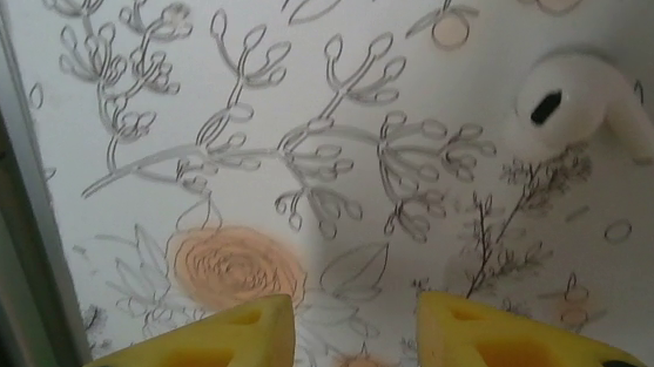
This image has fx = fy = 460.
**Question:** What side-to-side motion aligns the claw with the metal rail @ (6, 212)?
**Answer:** My estimate is 10.5 cm to the left.

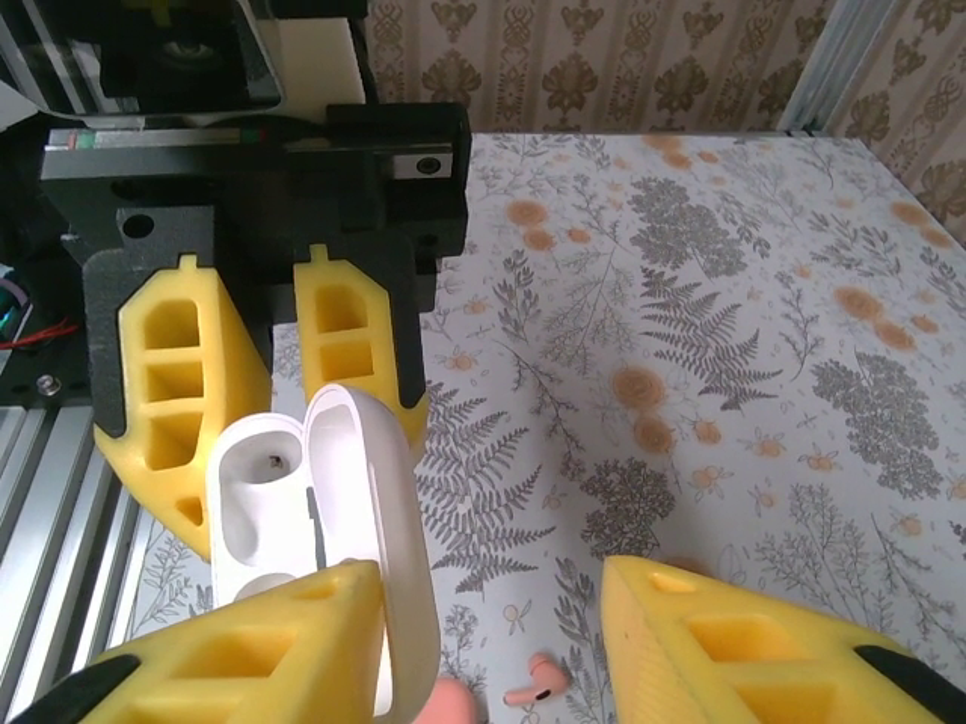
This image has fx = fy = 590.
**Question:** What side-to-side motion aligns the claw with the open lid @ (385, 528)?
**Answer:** My estimate is 1.7 cm to the left.

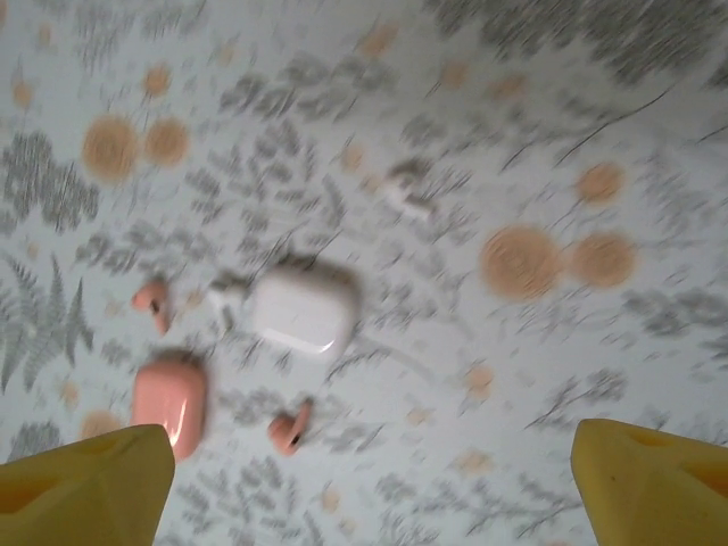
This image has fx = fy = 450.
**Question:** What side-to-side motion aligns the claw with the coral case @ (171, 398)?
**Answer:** My estimate is 11.6 cm to the left.

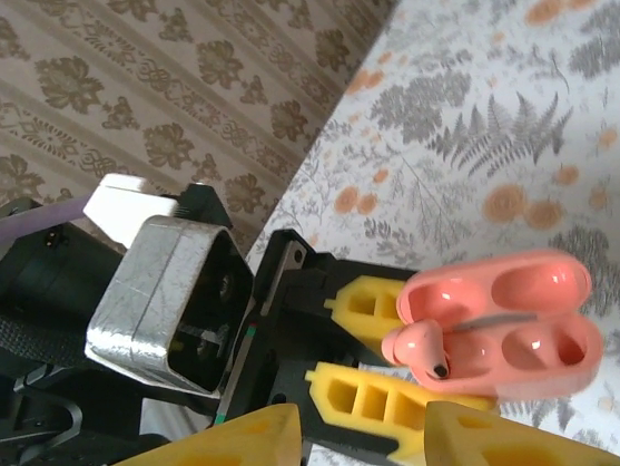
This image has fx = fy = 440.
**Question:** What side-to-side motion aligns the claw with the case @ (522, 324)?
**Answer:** My estimate is 5.1 cm to the right.

